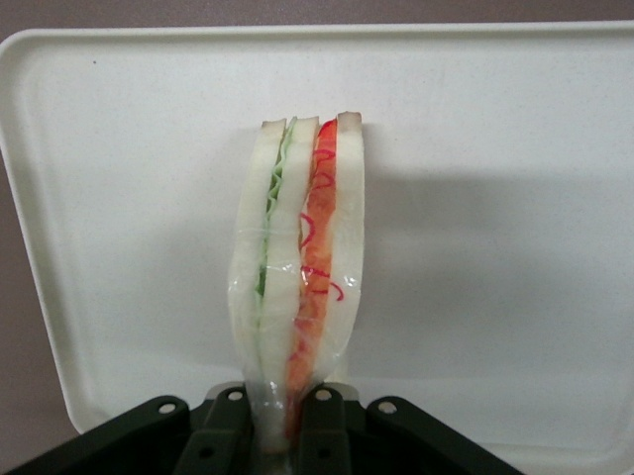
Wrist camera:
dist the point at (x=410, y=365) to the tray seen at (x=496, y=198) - 114 mm
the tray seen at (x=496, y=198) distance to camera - 205 mm
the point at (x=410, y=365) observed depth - 242 mm
